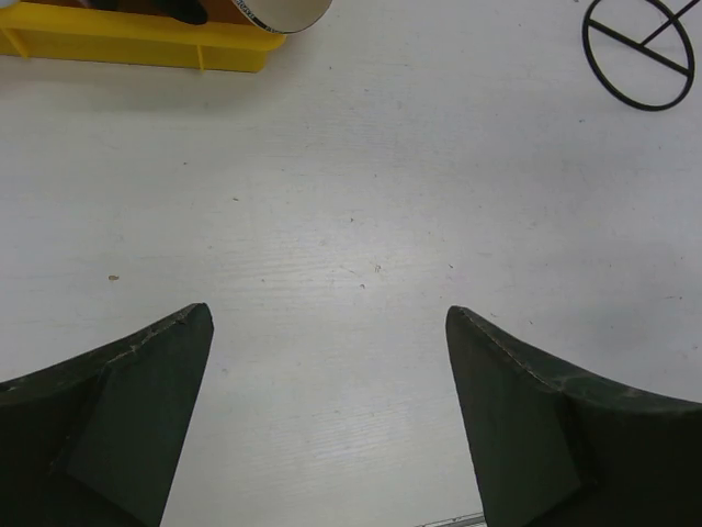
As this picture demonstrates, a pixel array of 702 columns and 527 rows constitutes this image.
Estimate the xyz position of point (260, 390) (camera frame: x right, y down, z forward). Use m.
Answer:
(-0.061, 0.091, 0.321)

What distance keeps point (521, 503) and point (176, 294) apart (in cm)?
28.3

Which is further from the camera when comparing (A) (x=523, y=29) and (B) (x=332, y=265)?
(A) (x=523, y=29)

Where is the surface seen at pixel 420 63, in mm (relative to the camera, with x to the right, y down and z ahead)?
(73, -192, 402)

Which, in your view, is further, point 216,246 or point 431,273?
point 431,273

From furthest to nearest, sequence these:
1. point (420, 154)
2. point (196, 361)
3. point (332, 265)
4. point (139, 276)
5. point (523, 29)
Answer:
point (523, 29)
point (420, 154)
point (332, 265)
point (139, 276)
point (196, 361)

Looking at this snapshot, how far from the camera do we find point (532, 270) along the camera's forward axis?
1.284ft

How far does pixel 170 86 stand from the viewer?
0.34 meters

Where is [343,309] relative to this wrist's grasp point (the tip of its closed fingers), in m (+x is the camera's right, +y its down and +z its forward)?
(0.006, 0.016, 0.196)

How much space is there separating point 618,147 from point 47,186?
1.703 ft

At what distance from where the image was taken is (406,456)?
13.29 inches

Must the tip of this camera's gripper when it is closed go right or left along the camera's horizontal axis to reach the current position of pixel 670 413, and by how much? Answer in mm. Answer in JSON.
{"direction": "right", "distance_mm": 42}

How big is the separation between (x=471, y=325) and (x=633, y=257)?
1.275 ft

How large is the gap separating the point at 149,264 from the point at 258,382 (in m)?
0.12

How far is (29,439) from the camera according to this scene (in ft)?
0.21

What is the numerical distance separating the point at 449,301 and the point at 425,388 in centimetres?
7.5

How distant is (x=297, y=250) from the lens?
34.5 cm

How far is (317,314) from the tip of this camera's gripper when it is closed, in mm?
193

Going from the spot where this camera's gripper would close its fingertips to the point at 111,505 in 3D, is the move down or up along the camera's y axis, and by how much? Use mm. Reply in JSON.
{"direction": "down", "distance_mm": 33}

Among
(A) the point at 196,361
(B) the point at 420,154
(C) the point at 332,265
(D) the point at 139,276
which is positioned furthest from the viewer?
(B) the point at 420,154

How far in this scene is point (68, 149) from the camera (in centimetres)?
31.9

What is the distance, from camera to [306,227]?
1.149 ft

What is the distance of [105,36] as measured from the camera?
28.6cm

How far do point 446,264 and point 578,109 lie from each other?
0.23 meters

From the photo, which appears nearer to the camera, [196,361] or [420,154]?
[196,361]

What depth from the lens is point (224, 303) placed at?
0.33 metres

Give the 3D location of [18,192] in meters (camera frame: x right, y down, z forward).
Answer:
(-0.234, -0.054, 0.307)
